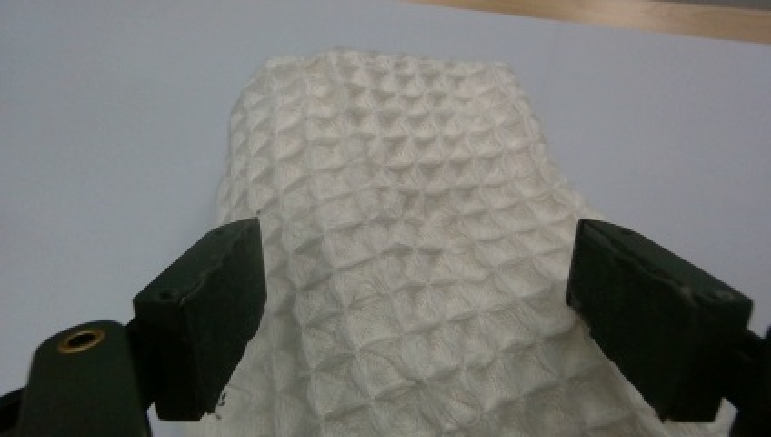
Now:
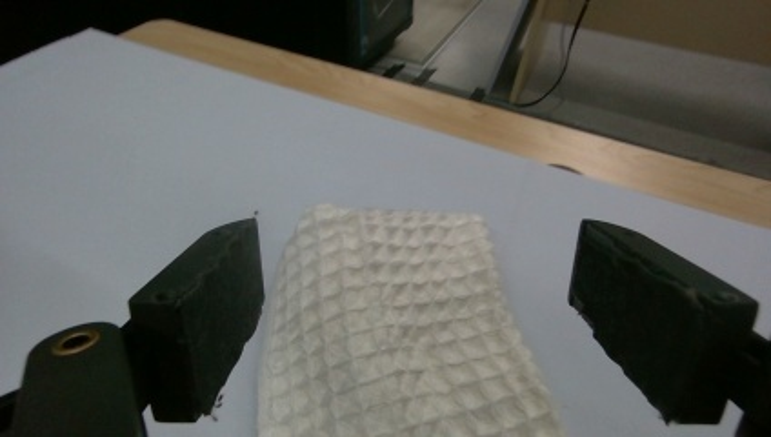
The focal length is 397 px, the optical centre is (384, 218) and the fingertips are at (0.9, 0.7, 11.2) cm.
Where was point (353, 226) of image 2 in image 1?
[321, 70]
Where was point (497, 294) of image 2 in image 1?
[544, 173]
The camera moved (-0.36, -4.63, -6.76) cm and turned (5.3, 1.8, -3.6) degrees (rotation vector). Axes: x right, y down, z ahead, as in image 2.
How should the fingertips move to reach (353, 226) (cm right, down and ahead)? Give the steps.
Same point in image 1: (321, 70)
Lens distortion: small
Without the rotation = (321, 70) rotated by (-5.3, -1.8, 3.6) degrees = (318, 106)
Parallax in y = 106 - 226 = -120 px
Pixels from centre = 106 - 218 = -112 px
Depth = (focal length × move down - pixels from centre × move ahead) / parallax = (397 × (-4.63) - (-112) × (-6.76)) / (-120) = (-1838.11 - 757.12) / (-120) = -2595.23 / (-120) = 21.6 cm
Right of the camera = (x - centre x) × depth / focal length = (353 - 384) × 21.6 / 397 = -1.7 cm
Down from the camera = (y - centre y) × depth / focal length = (226 - 218) × 21.6 / 397 = 0.4 cm
From the fingertips = (right, down, depth) - fingertips = (-1.7, 0.4, 21.6) - (0.9, 0.7, 11.2) = (-2.6, -0.3, 10.4) cm
Between the fingers? no
